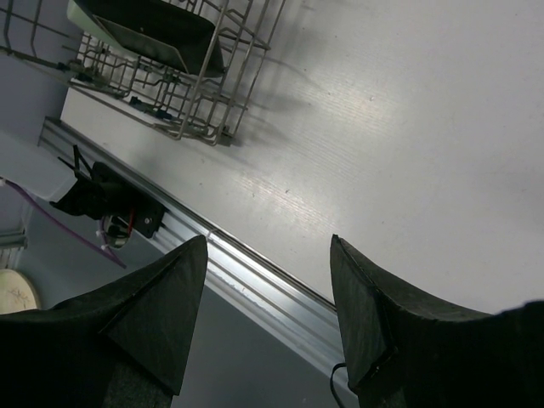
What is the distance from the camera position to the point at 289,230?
512 millimetres

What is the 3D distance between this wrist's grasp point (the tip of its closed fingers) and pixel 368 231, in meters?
0.34

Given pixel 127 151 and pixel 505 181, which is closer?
pixel 505 181

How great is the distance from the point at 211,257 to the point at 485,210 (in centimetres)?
41.3

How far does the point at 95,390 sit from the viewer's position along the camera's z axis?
6.5 cm

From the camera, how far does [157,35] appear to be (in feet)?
1.24

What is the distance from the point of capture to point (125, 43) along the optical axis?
1.470 ft

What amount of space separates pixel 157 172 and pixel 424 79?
1.525ft

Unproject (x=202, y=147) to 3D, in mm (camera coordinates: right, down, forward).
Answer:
(-130, -94, 573)

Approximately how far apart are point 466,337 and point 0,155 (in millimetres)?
532

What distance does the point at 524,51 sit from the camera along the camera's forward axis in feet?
1.25

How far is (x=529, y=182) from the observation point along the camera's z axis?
383 millimetres

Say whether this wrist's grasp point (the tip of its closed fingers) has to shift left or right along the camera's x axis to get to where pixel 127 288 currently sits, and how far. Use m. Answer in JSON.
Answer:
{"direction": "left", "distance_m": 0.034}

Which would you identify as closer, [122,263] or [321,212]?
[321,212]

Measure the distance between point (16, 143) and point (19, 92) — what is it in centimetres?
34.4

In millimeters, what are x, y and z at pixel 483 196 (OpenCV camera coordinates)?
(249, -7, 403)

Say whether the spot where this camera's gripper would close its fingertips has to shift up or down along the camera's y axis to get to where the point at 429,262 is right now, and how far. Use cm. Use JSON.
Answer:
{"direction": "down", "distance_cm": 5.9}

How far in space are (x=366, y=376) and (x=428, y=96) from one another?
16.47 inches

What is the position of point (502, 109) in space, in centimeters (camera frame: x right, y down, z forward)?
(26.6, -11.0, 39.1)

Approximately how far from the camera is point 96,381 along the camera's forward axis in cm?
6.4

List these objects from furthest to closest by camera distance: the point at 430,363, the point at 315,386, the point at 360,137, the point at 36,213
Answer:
the point at 36,213 → the point at 315,386 → the point at 360,137 → the point at 430,363

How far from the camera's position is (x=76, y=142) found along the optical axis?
701mm

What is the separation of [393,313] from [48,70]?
2.806 ft

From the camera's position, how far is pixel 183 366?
0.372 feet

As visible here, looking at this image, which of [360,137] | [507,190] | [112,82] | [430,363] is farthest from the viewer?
[112,82]

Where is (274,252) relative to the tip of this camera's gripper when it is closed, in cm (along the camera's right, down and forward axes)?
(-0.2, 5.9, 37.5)

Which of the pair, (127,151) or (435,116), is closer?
(435,116)
